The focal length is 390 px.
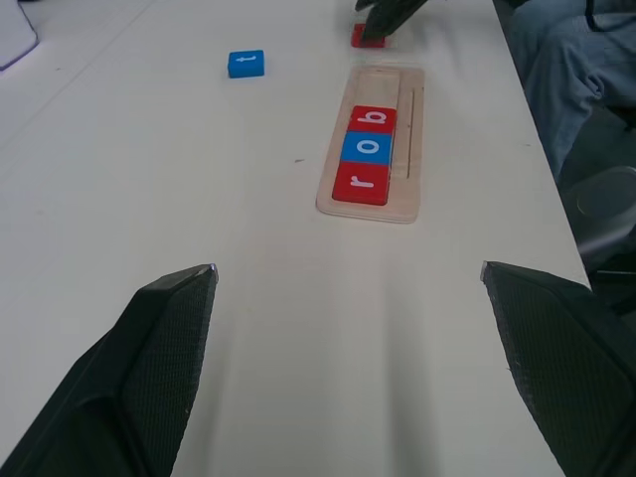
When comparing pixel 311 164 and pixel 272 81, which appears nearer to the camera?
pixel 311 164

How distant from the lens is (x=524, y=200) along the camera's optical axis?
23.5cm

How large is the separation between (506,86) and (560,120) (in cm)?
71.1

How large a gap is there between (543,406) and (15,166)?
1.115 feet

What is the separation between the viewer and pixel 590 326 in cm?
6.7

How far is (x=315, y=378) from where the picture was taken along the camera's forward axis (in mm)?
173

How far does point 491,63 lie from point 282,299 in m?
0.281

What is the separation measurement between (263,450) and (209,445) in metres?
0.022

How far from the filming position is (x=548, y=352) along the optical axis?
77mm

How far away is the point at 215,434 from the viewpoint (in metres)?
0.158

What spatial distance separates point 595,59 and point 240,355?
1011 mm

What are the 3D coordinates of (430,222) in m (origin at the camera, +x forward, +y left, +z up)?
(0.225, -0.064, 0.012)

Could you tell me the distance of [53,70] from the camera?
362 mm

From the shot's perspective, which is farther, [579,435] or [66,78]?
[66,78]

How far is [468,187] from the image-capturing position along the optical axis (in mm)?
241

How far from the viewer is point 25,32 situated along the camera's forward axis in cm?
38.0

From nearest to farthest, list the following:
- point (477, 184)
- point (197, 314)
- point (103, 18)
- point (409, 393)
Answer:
point (197, 314) → point (409, 393) → point (477, 184) → point (103, 18)

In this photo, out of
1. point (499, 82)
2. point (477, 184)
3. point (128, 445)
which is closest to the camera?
point (128, 445)

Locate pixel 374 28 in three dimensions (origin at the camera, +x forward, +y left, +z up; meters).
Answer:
(0.345, -0.049, 0.192)

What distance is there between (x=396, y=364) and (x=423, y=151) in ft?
0.490

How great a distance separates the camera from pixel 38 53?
385mm

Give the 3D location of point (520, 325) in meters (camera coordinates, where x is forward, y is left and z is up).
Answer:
(0.086, -0.045, -0.018)

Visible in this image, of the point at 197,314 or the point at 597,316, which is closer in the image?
the point at 597,316
